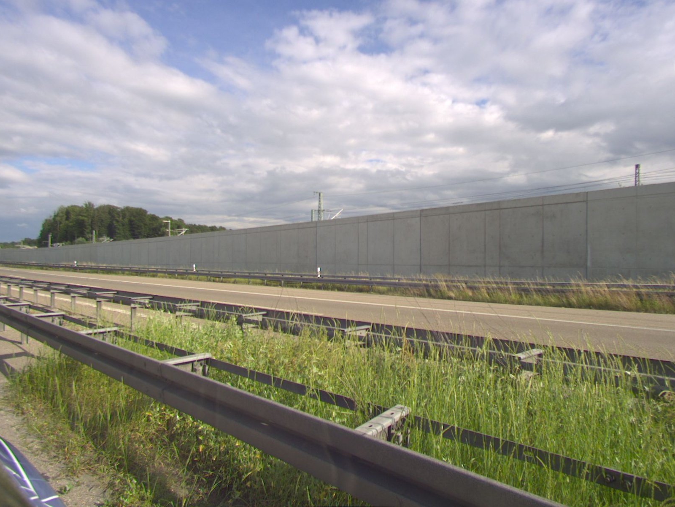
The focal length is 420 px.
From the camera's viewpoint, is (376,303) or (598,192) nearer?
(376,303)

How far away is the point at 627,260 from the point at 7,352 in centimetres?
2346

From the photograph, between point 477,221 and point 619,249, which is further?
point 477,221

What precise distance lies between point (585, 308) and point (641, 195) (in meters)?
8.13

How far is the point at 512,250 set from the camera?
2382 cm

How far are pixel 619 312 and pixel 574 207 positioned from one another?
9486 millimetres

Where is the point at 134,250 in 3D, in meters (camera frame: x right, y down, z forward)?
(-27.15, -0.38, 57.12)

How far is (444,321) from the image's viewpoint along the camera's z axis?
11021mm

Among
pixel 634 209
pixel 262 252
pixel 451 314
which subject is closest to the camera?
pixel 451 314

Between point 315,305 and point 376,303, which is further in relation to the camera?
point 376,303

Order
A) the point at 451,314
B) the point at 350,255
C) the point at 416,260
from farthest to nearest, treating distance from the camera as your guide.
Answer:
the point at 350,255
the point at 416,260
the point at 451,314

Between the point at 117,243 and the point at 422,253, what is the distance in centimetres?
4851

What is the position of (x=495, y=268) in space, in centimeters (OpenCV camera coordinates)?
(931, 86, 2452)

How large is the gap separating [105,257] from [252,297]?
52332 millimetres

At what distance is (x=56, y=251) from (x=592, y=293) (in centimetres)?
8102

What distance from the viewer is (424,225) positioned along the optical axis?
27875mm

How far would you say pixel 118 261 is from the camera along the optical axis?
5978cm

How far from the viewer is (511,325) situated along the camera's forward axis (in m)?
10.3

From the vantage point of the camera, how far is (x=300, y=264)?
3620cm

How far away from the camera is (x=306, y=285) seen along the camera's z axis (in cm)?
2850

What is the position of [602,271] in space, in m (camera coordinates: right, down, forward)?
(13.31, 0.87, 20.77)

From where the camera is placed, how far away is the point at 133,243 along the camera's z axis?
57132 mm

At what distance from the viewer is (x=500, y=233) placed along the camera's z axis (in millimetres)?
24343
